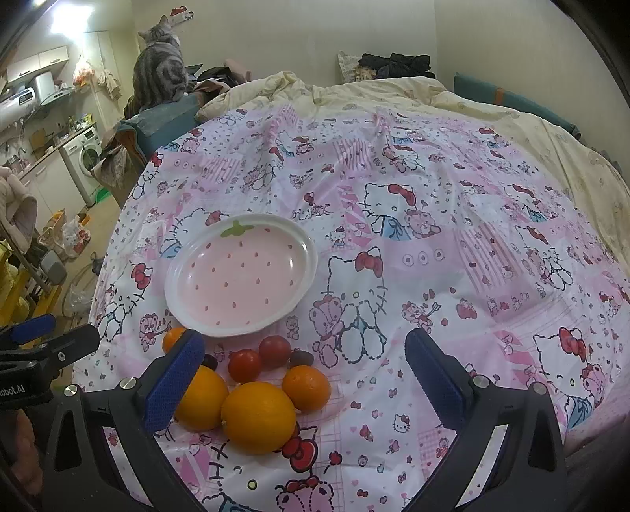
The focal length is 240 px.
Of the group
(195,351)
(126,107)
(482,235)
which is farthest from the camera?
(126,107)

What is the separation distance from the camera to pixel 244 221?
35.4 centimetres

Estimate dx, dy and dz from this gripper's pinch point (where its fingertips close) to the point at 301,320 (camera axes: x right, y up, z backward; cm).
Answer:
(-0.5, -2.5, -12.6)

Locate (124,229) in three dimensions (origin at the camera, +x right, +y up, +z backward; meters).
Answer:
(-0.388, 0.071, -0.413)

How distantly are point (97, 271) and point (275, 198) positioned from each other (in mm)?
1324

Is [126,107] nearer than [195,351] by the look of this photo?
No

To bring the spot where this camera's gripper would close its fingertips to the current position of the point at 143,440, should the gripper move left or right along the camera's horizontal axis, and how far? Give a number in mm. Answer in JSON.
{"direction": "left", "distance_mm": 43}

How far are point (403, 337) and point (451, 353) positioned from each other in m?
0.055

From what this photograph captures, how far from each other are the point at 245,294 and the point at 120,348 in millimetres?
183

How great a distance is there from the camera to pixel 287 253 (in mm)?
324

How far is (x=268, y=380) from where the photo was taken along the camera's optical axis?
8.38 inches

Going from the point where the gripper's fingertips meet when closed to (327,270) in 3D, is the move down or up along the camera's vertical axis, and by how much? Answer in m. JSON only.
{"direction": "up", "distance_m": 0.027}

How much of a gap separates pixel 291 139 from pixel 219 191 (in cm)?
26.6

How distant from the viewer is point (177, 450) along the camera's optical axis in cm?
15.1

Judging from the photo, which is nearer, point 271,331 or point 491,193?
point 271,331

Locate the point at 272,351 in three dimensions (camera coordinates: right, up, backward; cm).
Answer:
(-3.1, -8.4, -21.8)

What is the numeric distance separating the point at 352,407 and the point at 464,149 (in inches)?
24.94

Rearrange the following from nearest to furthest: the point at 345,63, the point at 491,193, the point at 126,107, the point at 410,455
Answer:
1. the point at 410,455
2. the point at 491,193
3. the point at 126,107
4. the point at 345,63

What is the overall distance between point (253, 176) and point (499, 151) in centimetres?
68.4

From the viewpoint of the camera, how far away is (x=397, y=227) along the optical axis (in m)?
0.315

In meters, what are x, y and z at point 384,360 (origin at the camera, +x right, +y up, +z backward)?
(0.074, -0.092, -0.207)

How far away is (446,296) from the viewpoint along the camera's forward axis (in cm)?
25.2

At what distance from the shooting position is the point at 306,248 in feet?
0.999

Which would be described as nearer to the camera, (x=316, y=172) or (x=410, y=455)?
(x=410, y=455)

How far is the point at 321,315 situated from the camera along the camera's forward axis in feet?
0.837

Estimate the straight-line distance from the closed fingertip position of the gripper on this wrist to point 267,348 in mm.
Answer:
108

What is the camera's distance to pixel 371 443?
14.8 centimetres
